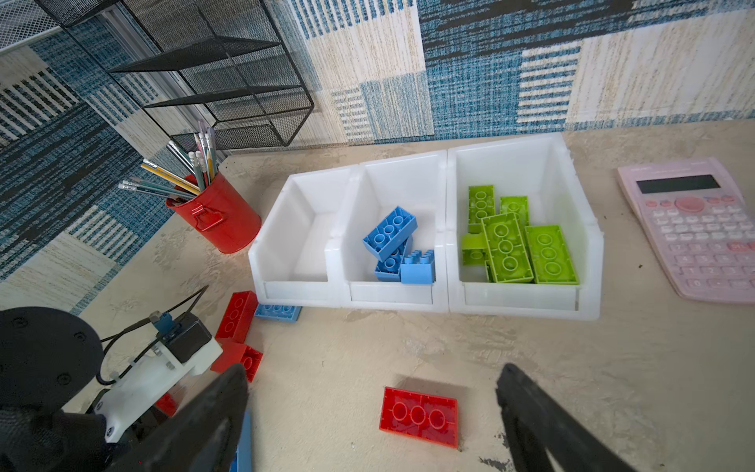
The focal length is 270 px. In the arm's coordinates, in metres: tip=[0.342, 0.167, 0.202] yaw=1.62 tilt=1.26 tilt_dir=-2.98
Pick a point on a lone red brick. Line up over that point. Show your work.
Lone red brick: at (419, 417)
Going straight down, the gripper lands at: (440, 455)
Offset right in the image ≈ -0.011 m
Offset up in the image ≈ 0.023 m
Image right, in the arm's axes = (cos(yaw), sin(yaw)) = (cos(1.62), sin(1.62)) = (-0.049, 0.999)
Image up, in the arm's axes = (-sin(yaw), cos(yaw)) = (-0.999, -0.049)
Move = offset right * image right + offset up * image up = -0.011 * (-0.049, 0.999) + 0.023 * (-0.999, -0.049) = (-0.022, -0.012) m
Goal = tip + move = (0.342, 0.167) + (-0.022, -0.012) = (0.320, 0.155) m
Length of the move = sqrt((-0.022)^2 + (-0.012)^2) = 0.025 m
Lined up to begin with (within 0.02 m)? 0.025 >= 0.02, so no
